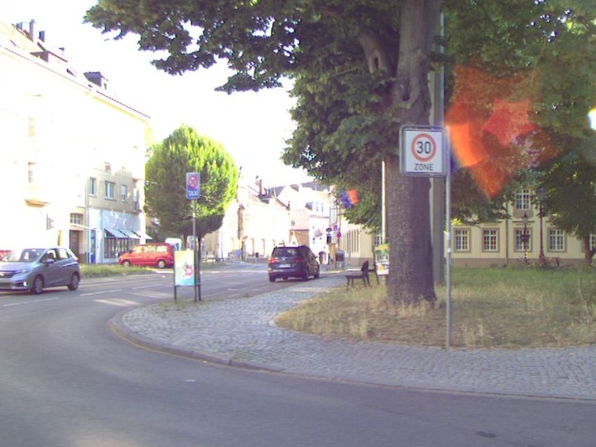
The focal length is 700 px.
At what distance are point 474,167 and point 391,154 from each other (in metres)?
9.50

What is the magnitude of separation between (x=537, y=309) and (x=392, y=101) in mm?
4101

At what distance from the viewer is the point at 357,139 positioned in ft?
40.6

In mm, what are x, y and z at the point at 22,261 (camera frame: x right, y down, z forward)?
(-8536, 1153, 21005)

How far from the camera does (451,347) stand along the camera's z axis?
969 cm

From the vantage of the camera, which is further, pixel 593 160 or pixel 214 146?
pixel 214 146

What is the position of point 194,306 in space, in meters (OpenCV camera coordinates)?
(-2.24, 1.71, 14.85)

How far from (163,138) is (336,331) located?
173ft

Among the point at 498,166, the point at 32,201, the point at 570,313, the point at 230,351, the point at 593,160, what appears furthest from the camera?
the point at 32,201

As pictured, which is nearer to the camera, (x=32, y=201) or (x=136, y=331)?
(x=136, y=331)

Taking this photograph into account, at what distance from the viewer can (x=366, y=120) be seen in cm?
1230

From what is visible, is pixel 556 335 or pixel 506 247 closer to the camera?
pixel 556 335

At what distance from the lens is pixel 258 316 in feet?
42.1

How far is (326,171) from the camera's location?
2501cm

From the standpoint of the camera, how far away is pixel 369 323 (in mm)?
10857

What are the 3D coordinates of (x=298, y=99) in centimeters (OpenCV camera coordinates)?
(-1, -392, 2330)

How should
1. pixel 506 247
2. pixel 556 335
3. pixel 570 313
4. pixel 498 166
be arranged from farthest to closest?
pixel 506 247, pixel 498 166, pixel 570 313, pixel 556 335

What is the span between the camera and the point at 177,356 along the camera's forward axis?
943 centimetres

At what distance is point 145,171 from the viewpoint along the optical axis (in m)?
62.2

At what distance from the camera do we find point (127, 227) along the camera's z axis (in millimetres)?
64958

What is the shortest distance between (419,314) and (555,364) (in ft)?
8.89

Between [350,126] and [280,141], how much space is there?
41.3ft

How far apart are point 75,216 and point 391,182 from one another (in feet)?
156
